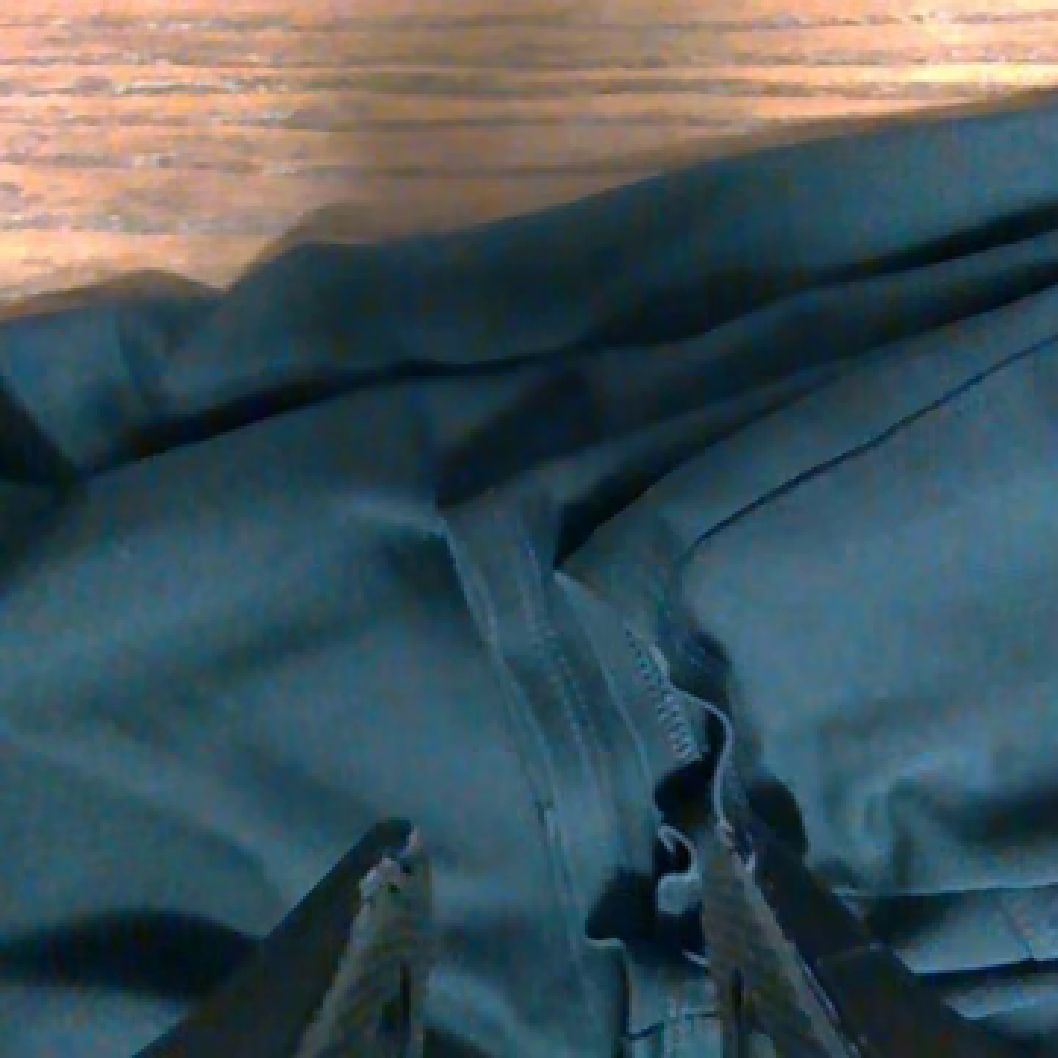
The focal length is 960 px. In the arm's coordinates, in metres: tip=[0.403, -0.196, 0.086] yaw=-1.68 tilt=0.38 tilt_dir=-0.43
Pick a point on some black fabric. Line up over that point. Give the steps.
Black fabric: pixel (933, 439)
Going straight down, the gripper lands at: (511, 666)
Offset right in the picture ~ 0.081 m
Offset up in the picture ~ 0.043 m
Picture right, in the arm's axes = (cos(yaw), sin(yaw)) = (cos(-1.68), sin(-1.68)) = (-0.109, -0.994)
Picture up, in the arm's axes = (-sin(yaw), cos(yaw)) = (0.994, -0.109)
Move = offset right * picture right + offset up * picture up = 0.081 * (-0.109, -0.994) + 0.043 * (0.994, -0.109) = (0.034, -0.085) m
New position = tip + move = (0.403, -0.196) + (0.034, -0.085) = (0.437, -0.281) m
Length of the move = sqrt(0.034**2 + (-0.085)**2) = 0.092 m
Lined up to begin with (within 0.02 m)? 0.092 >= 0.02, so no
